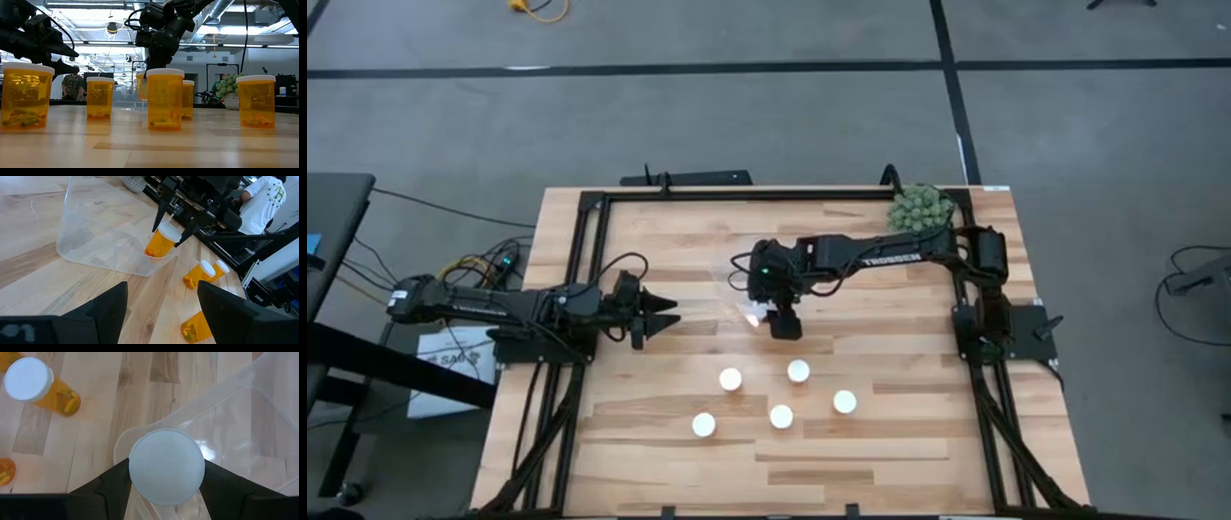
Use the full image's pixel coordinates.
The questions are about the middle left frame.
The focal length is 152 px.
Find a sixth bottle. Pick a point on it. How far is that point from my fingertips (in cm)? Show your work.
Where the fingertips would meet: pixel (164, 287), depth ≈ 11.0 cm
Sixth bottle: pixel (161, 242), depth ≈ 25.8 cm
Ahead = object depth - fingertip depth = 25.8 - 11.0 = 14.8 cm
Right of the fingertips ≈ 0.7 cm
Down from the fingertips ≈ -5.1 cm
Straight-line distance = √(ahead² + right² + down²) = √(14.8² + 0.7² + (-5.1)²) = 15.7 cm
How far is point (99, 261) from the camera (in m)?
0.239
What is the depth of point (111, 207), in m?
0.407
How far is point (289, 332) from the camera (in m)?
0.043
